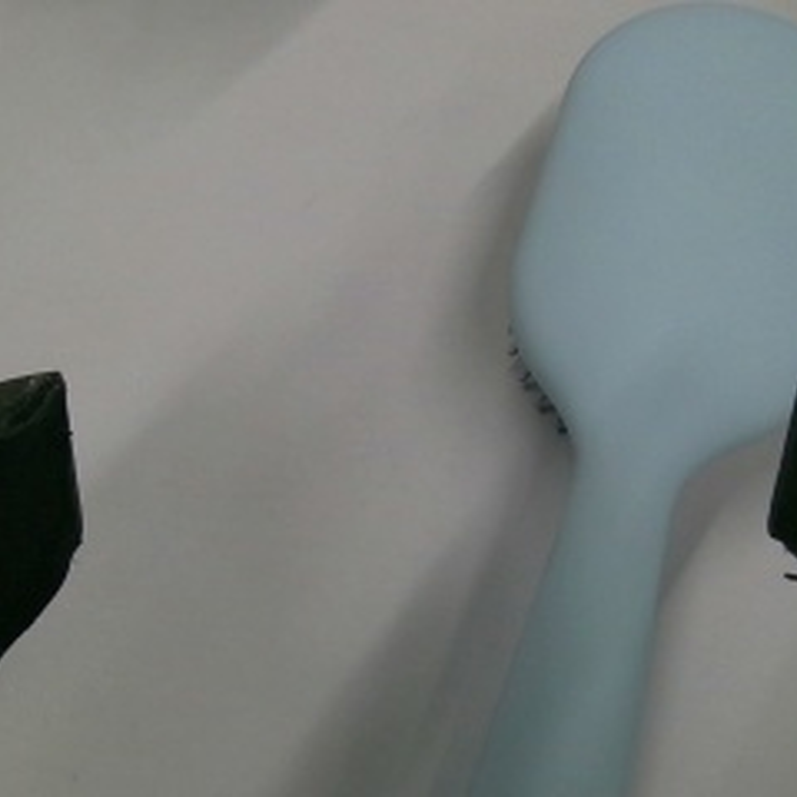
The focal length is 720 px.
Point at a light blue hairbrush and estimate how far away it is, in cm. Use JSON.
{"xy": [685, 257], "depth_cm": 15.7}
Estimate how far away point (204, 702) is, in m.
0.159
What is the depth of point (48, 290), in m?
0.203
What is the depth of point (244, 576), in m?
0.170
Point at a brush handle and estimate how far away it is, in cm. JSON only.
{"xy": [562, 742], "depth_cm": 13.3}
